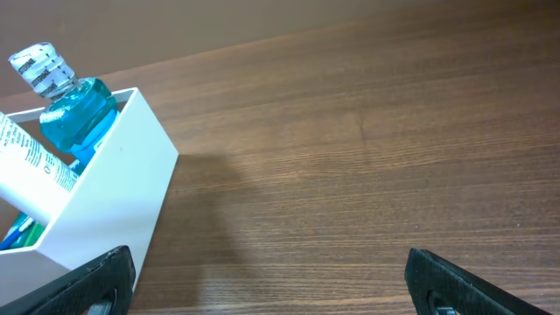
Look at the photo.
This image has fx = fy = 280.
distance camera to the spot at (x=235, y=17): 552mm
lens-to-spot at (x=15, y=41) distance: 582mm
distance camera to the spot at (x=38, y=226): 291mm
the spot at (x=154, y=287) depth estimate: 247mm
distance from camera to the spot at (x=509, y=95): 322mm
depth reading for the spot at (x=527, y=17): 429mm
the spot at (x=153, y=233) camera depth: 289mm
